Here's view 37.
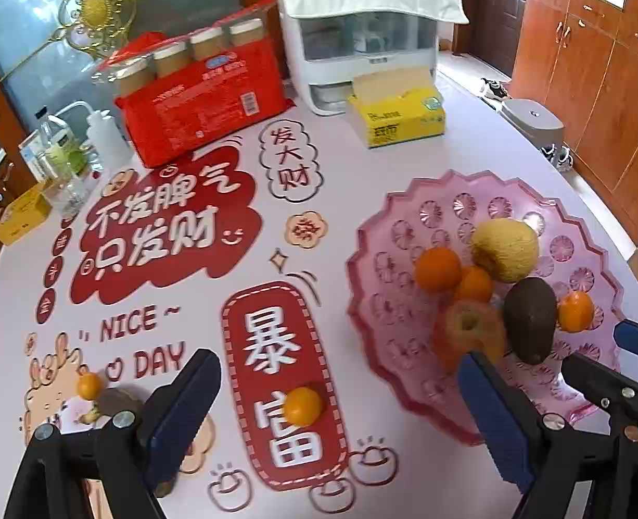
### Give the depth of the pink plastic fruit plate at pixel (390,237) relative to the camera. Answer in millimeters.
300

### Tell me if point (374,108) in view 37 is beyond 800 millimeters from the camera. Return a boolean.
False

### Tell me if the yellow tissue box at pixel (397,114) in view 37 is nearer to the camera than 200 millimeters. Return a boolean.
False

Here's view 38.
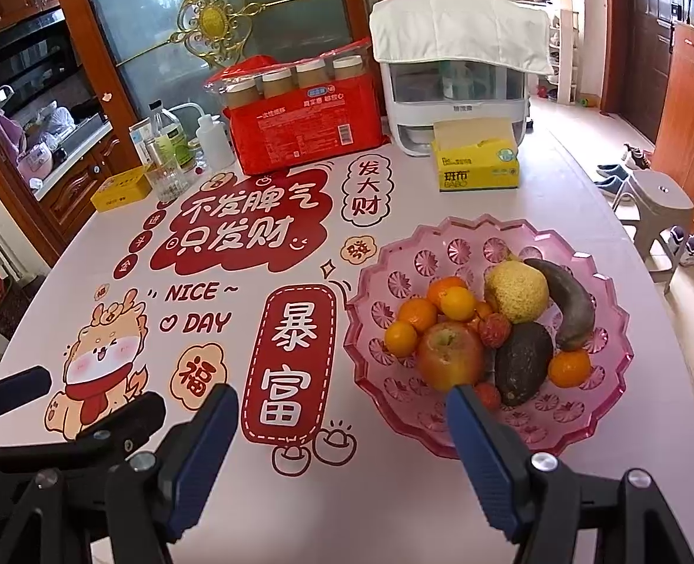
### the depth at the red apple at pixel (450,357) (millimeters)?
292

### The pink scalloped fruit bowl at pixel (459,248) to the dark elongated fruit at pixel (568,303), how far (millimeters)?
145

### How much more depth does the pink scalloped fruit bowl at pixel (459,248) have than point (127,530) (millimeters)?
348

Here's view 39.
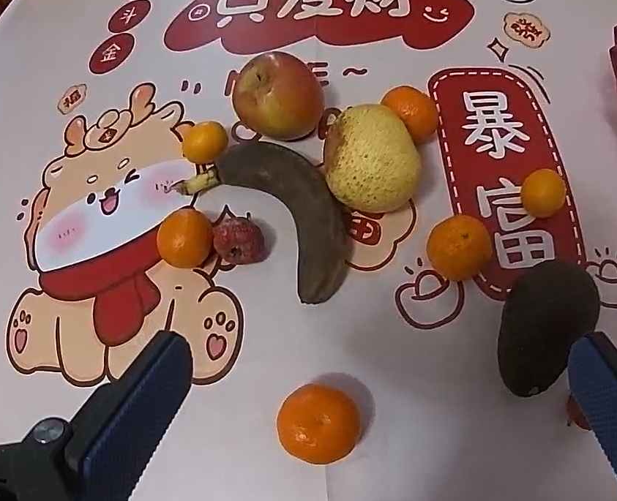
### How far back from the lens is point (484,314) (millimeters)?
270

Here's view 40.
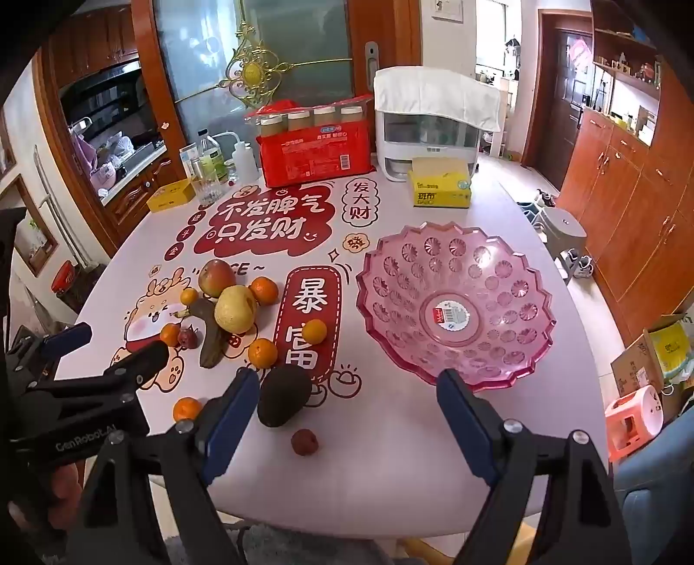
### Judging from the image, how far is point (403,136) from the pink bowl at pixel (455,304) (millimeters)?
412

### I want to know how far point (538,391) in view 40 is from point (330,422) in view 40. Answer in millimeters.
288

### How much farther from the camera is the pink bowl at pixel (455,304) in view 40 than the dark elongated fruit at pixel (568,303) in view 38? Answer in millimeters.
88

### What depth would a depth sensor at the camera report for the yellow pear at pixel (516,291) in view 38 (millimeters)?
310

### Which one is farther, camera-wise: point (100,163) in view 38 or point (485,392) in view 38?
point (100,163) in view 38

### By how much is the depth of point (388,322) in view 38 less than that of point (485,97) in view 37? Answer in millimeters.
1505

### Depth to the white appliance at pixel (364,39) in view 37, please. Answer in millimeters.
416

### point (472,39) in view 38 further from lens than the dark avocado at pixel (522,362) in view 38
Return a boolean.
True

